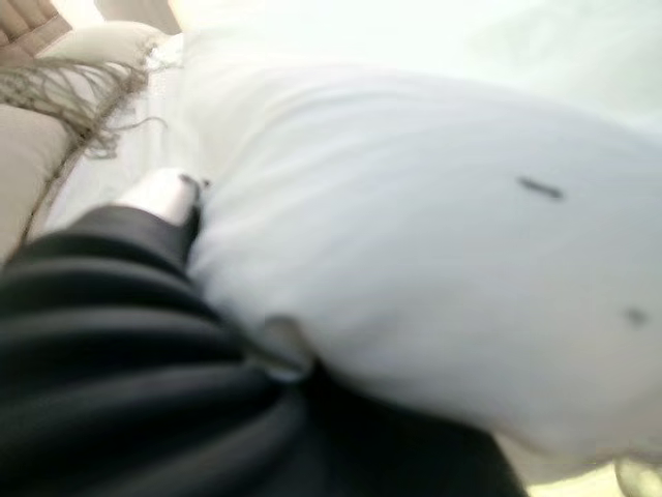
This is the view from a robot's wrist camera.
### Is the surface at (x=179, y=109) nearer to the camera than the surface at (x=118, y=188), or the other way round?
That's the surface at (x=118, y=188).

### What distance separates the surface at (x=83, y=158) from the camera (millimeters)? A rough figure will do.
I'd estimate 675 millimeters.

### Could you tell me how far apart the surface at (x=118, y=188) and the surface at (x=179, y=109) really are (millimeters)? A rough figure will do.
About 264 millimeters.

